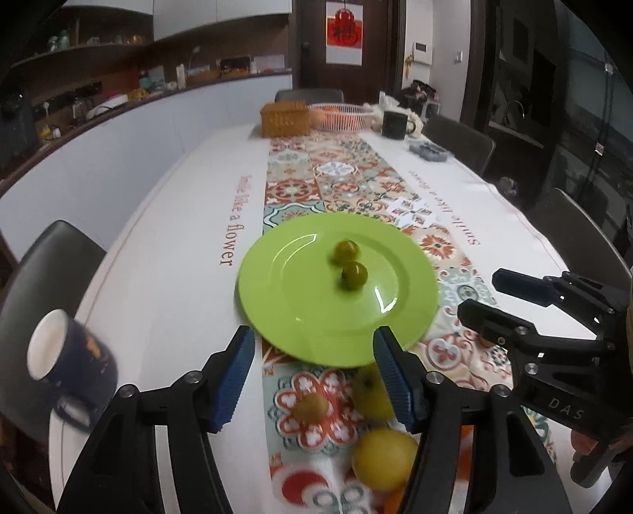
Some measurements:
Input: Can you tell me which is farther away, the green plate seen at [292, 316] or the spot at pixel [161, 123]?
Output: The spot at pixel [161, 123]
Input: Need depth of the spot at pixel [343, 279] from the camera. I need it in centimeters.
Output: 25.9 centimeters
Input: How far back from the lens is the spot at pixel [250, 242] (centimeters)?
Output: 32.7 centimeters
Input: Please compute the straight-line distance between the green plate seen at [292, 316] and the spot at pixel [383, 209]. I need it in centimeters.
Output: 25.2 centimeters
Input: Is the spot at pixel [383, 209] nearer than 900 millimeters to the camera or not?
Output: Yes
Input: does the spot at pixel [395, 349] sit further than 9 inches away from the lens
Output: No
